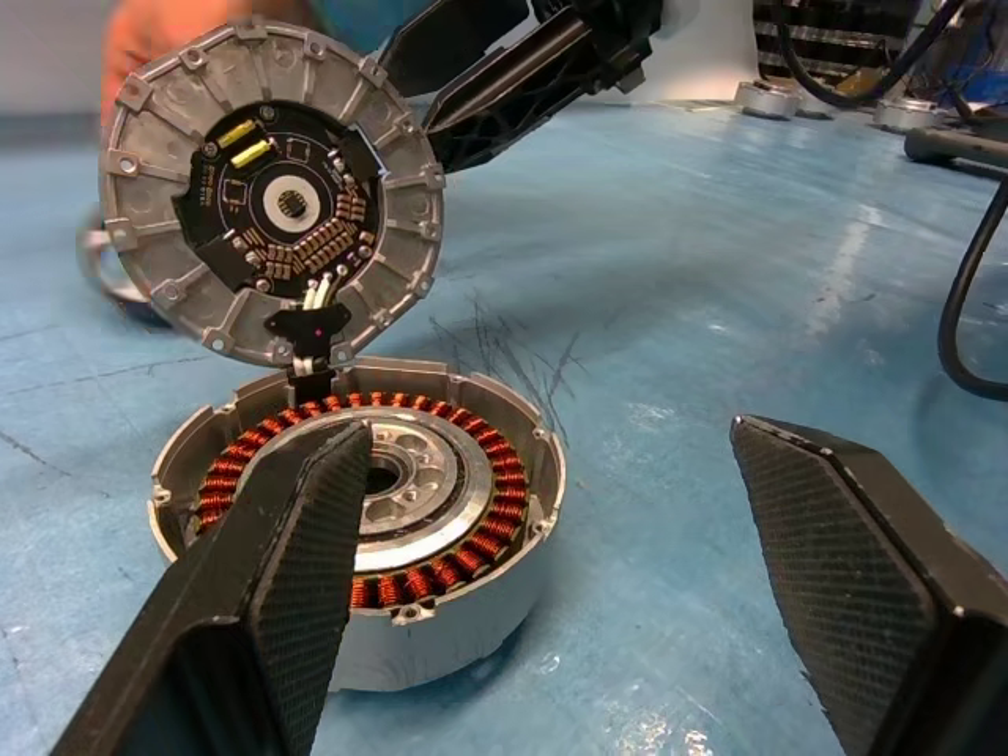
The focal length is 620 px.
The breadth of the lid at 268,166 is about 9.0 cm.
